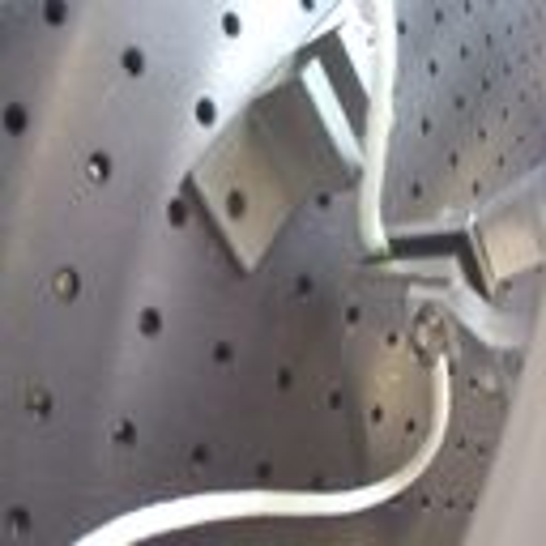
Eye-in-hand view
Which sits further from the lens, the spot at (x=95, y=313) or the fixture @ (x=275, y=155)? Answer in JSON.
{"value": "fixture @ (x=275, y=155)"}

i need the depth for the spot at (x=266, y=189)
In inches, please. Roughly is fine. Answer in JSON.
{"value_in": 5}

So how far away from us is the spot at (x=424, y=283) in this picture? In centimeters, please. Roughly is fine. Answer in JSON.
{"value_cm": 11}

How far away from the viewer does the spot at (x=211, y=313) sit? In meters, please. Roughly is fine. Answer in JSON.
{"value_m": 0.13}

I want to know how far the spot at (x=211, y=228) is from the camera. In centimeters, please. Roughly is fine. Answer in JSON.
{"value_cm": 13}

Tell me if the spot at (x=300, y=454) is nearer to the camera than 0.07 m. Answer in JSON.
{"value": false}

